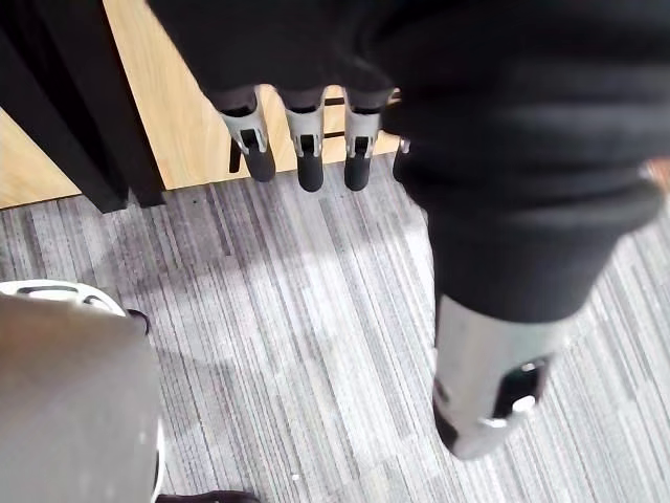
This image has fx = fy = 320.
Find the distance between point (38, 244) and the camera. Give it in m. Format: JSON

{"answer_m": 0.561}

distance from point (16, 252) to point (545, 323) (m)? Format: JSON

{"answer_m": 0.783}

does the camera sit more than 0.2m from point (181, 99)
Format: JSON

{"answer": true}

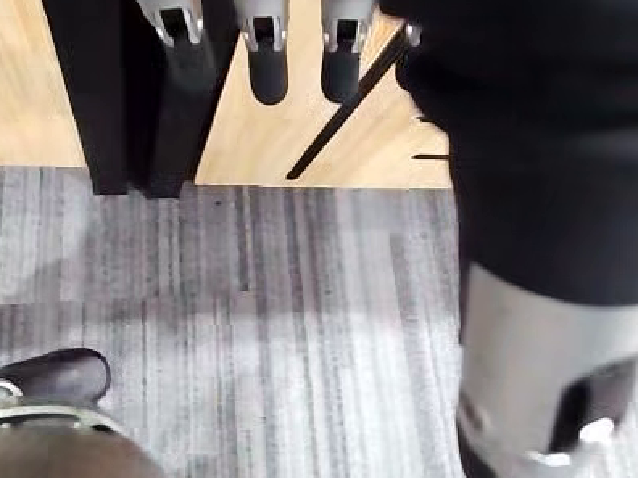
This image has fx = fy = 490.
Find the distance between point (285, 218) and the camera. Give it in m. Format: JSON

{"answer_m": 0.730}

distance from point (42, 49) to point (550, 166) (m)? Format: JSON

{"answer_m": 0.383}

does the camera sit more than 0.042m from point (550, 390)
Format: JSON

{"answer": true}

